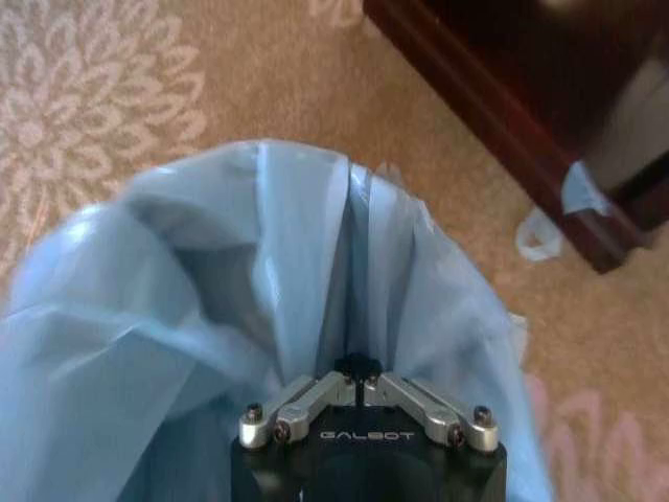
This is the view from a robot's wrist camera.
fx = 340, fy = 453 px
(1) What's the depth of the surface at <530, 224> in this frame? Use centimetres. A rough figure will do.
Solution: Roughly 45 cm.
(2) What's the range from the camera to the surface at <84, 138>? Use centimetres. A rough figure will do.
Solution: 44 cm, roughly.
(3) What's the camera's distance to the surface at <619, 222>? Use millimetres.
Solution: Approximately 393 mm.
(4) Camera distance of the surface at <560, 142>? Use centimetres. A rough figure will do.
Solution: I'd say 40 cm.
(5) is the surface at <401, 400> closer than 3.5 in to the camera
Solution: no
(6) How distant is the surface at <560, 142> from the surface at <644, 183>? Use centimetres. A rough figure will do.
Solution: Roughly 9 cm in a straight line.
